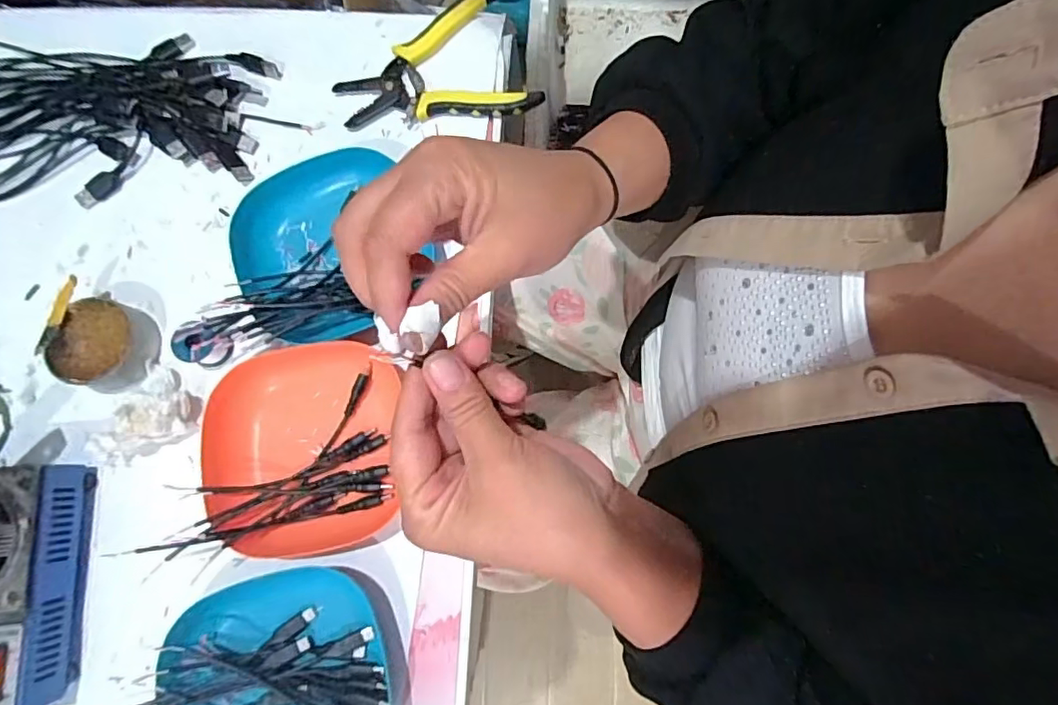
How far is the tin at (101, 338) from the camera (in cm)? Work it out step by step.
Opposite edges: (42, 350), (161, 350)
Physical size ≈ 8.8 cm
Apparent size = 161 − 42 = 119 px
Focal length ≈ 560 px
Depth = focal length × physical size / apparent size = 560 × 8.8 / 119 = 41.4 cm
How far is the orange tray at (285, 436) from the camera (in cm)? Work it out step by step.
Opposite edges: (301, 345), (299, 559)
Physical size ≈ 15.2 cm
Apparent size = √((301 − 299)² + (559 − 345)²) = 214 px
Depth = focal length × physical size / apparent size = 560 × 15.2 / 214 = 39.8 cm
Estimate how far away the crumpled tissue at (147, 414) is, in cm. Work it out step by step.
Opposite edges: (101, 460), (187, 387)
Physical size ≈ 8.2 cm
Apparent size = √((187 − 101)² + (460 − 387)²) = 113 px
Depth = focal length × physical size / apparent size = 560 × 8.2 / 113 = 40.6 cm
